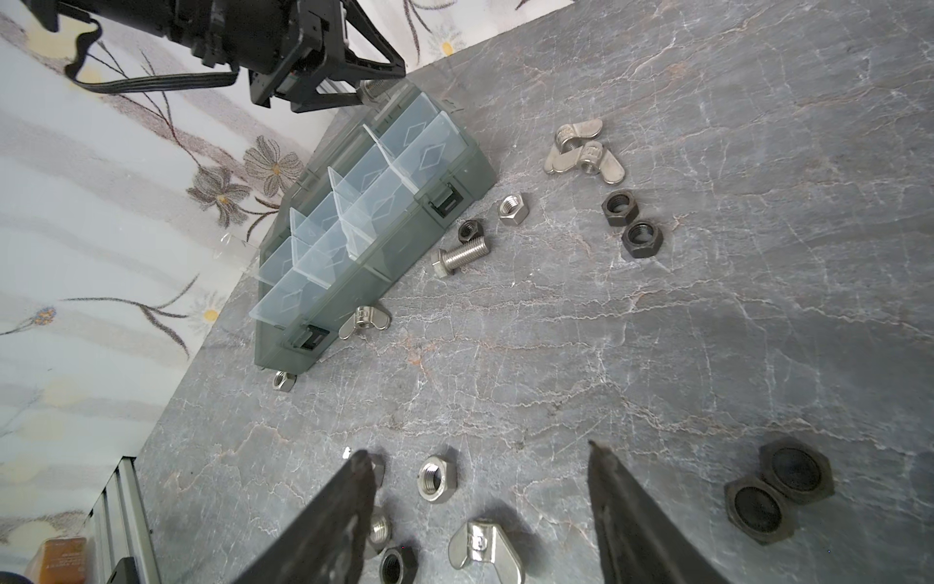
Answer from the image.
**Question:** Suppose the photo fades out column by column, beginning on the left. Is the small black nut at 643,238 gone before the middle of the picture?
**Answer:** No.

**Question:** Coming at the small black nut at 643,238 from the same side as the silver nut at 439,471: is that the left or right in the camera image?
**Answer:** Left.

